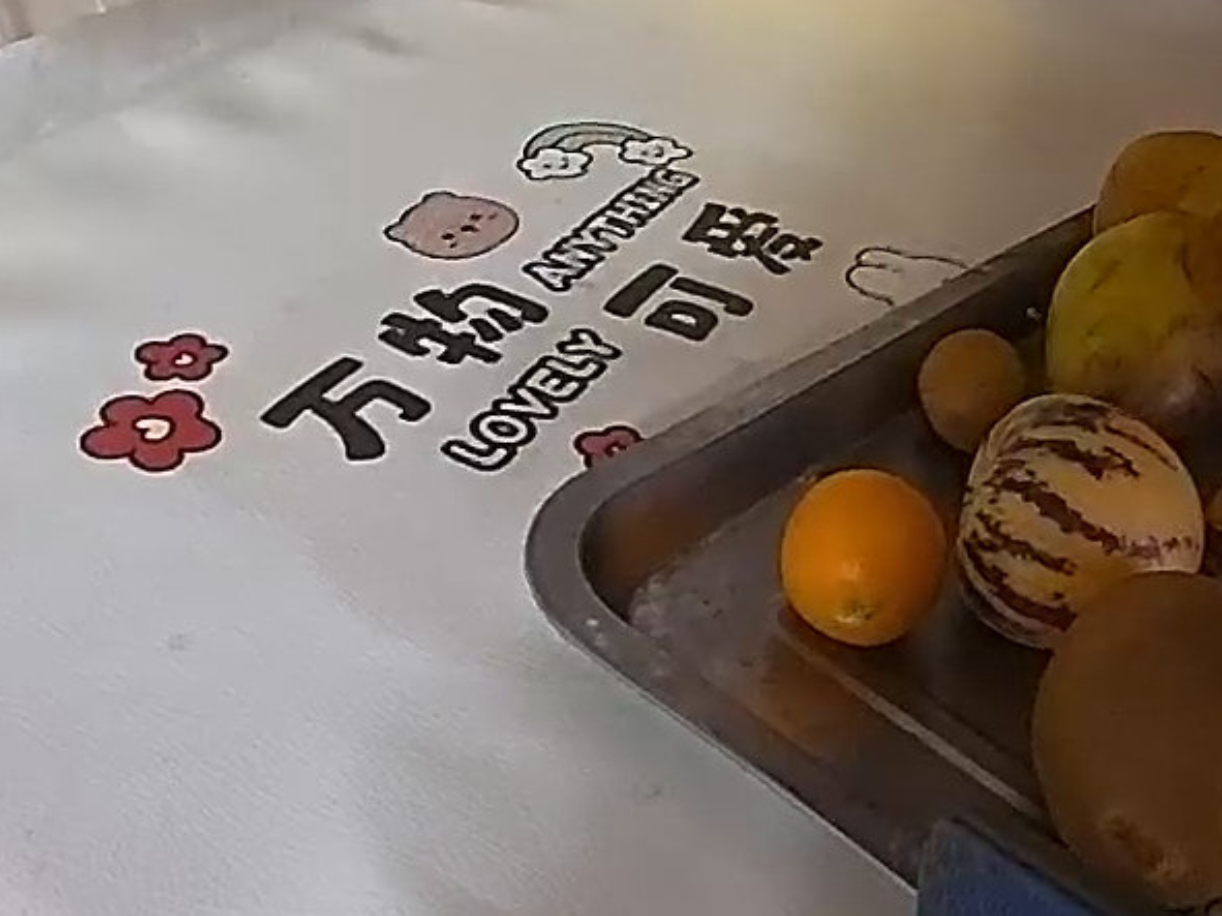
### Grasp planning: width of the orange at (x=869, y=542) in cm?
3.2cm

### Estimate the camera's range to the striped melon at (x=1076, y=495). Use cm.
27.0cm

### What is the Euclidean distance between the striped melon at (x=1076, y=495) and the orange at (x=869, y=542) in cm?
4.1cm

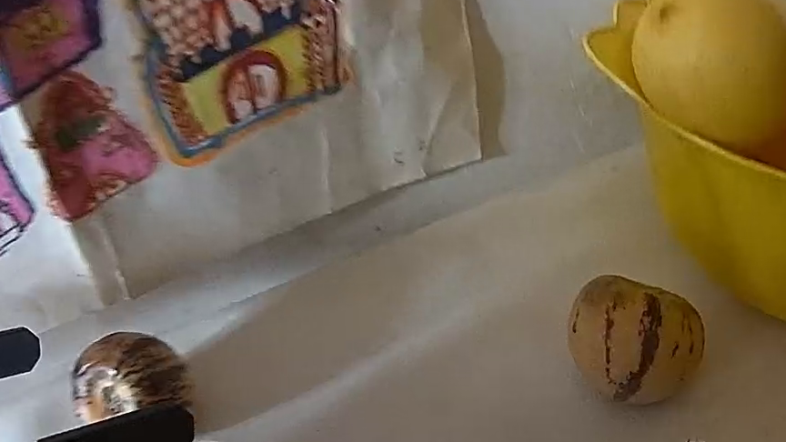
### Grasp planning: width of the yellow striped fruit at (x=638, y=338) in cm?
4.8cm

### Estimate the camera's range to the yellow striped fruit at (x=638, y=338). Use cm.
22.0cm

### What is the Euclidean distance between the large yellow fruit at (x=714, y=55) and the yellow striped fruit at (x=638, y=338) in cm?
9.5cm

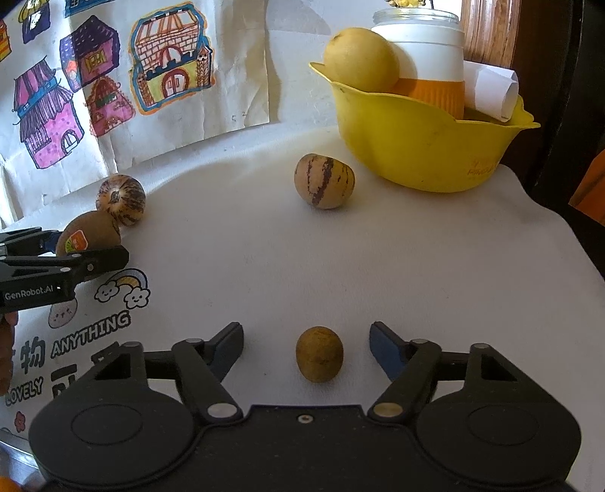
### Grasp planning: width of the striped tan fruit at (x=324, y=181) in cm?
4.8cm

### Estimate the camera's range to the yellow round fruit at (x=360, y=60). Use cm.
15.4cm

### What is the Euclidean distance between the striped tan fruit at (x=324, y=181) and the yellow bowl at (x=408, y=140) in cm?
7.2cm

